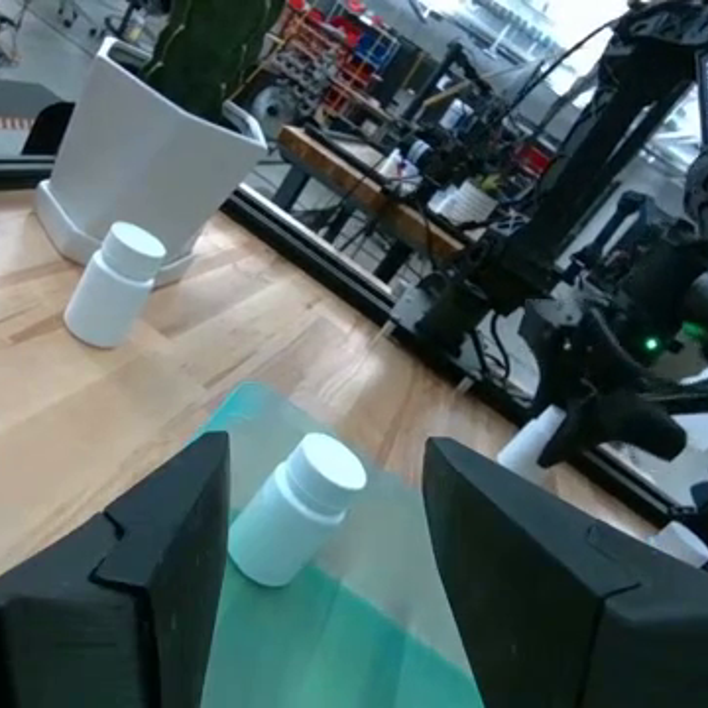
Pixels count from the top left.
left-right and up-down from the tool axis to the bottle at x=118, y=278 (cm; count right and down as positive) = (-10.6, 2.9)
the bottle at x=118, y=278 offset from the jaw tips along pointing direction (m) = 0.279
